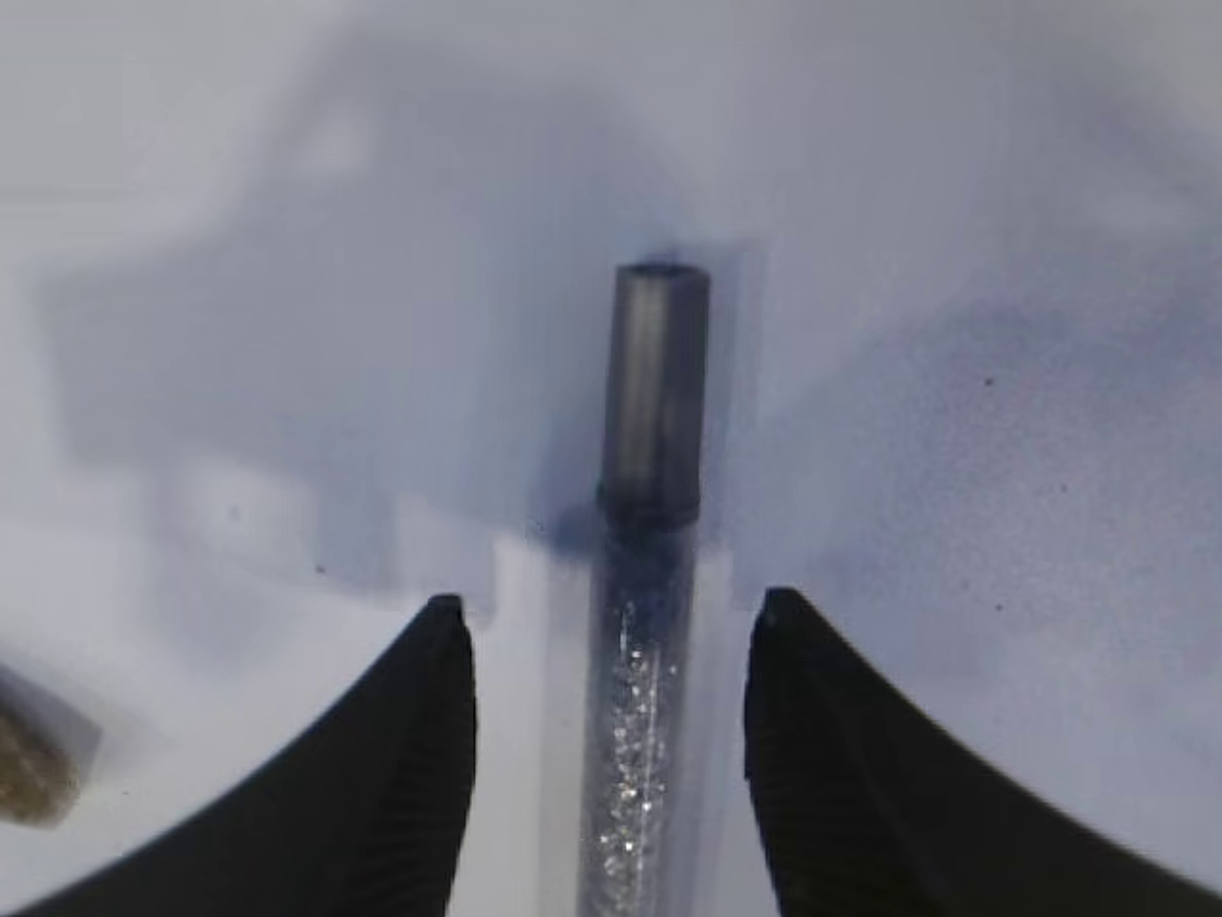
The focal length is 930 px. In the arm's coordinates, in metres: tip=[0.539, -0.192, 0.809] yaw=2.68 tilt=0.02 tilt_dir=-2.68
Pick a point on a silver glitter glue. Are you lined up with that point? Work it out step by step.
Silver glitter glue: pixel (646, 574)
Where the gripper would land: (605, 602)
Gap right in the picture ≈ 0.005 m
Gap up in the picture ≈ 0.005 m
Picture right, in the arm's axes = (cos(yaw), sin(yaw)) = (cos(2.68), sin(2.68)) = (-0.895, 0.445)
Picture up, in the arm's axes = (-sin(yaw), cos(yaw)) = (-0.445, -0.895)
Move = gap right × picture right + gap up × picture up = 0.005 × (-0.895, 0.445) + 0.005 × (-0.445, -0.895) = (-0.007, -0.002) m
New position = tip + move = (0.539, -0.192) + (-0.007, -0.002) = (0.532, -0.194) m
Distance to move = √((-0.007)² + (-0.002)²) = 0.007 m
Lined up (within 0.02 m)? 0.007 < 0.02, so yes
